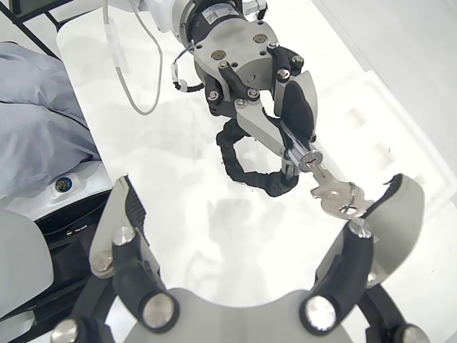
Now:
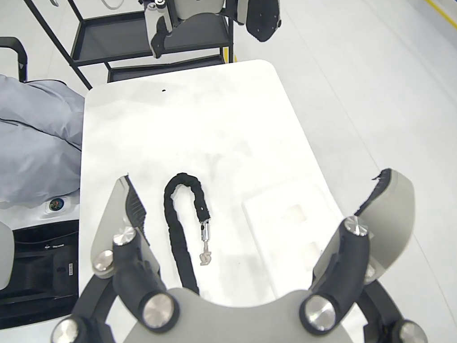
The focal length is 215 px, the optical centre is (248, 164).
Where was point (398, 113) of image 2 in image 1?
[390, 16]
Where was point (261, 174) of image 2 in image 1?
hidden
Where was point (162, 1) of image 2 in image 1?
moved
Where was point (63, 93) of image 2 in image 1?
[21, 53]
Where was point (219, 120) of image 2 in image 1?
hidden
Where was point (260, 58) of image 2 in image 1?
out of view
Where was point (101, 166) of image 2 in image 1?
[112, 118]
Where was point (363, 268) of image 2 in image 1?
on the gripper
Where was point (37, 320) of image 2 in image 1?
hidden
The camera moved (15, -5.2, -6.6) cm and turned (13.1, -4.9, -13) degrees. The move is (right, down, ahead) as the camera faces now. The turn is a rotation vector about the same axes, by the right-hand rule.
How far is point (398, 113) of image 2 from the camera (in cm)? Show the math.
Match in image 1: (390, 16)
Lens distortion: too large to triangulate
Depth by eye ≈ 142.3 cm
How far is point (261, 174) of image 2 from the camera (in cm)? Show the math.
Match in image 1: hidden, so can't triangulate
Depth by eye ≈ 55.1 cm
